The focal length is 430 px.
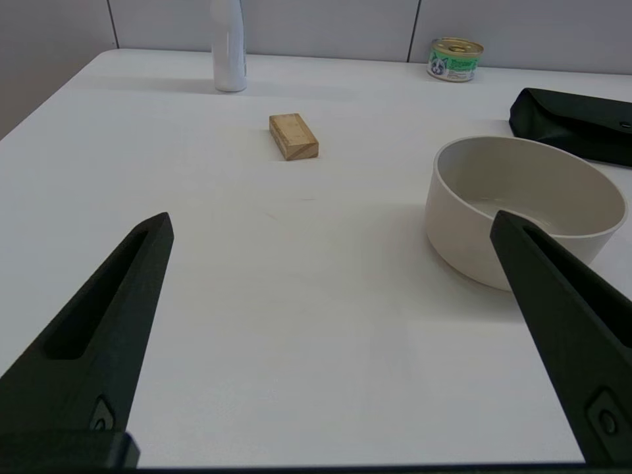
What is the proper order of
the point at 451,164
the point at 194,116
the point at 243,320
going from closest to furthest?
the point at 243,320, the point at 451,164, the point at 194,116

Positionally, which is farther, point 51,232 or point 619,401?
point 51,232

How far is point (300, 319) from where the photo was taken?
0.242m

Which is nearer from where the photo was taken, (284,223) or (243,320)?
(243,320)

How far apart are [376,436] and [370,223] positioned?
15.8 centimetres

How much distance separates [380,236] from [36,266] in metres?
0.226

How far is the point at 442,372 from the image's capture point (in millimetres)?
221

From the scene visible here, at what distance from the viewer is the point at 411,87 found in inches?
20.74

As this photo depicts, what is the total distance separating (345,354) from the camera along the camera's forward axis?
226 mm

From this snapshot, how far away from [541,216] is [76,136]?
1.318 ft

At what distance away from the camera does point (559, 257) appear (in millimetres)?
101

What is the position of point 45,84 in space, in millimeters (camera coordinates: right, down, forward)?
(-395, -222, 607)

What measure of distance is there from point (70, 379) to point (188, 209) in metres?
0.257

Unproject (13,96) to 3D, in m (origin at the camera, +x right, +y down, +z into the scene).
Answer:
(-0.449, -0.209, 0.616)

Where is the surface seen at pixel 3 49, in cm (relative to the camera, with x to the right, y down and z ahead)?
(-43.0, -25.9, 57.1)

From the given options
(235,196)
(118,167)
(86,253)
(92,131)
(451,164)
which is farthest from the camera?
(92,131)

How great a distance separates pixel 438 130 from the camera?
1.442 ft

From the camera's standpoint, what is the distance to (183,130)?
0.408 metres

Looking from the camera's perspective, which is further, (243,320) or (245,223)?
(245,223)

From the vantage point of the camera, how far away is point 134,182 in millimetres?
336

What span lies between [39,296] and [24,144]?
0.660ft

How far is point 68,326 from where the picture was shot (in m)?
0.079

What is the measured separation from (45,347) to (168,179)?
11.25 inches
